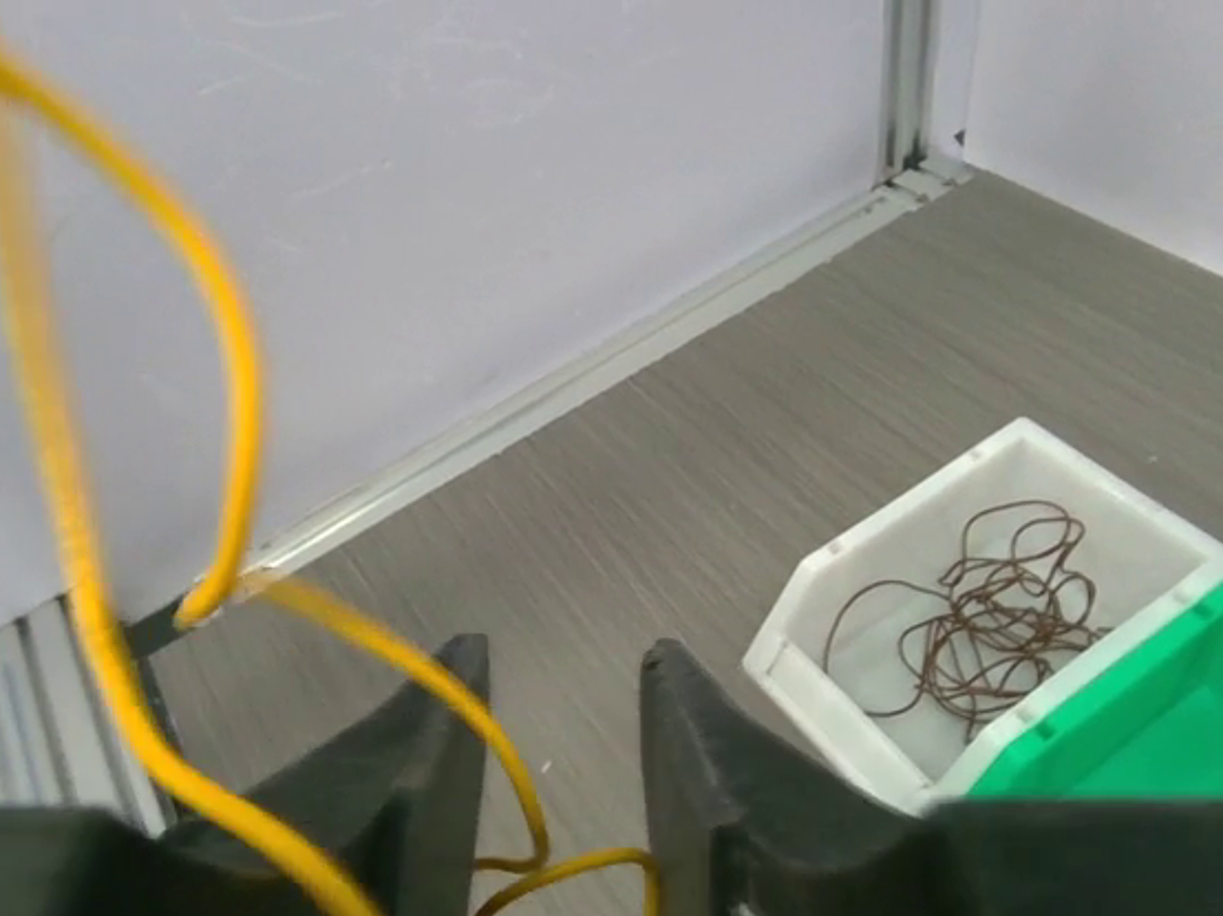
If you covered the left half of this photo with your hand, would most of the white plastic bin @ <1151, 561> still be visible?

Yes

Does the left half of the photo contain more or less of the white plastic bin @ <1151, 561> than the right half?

Less

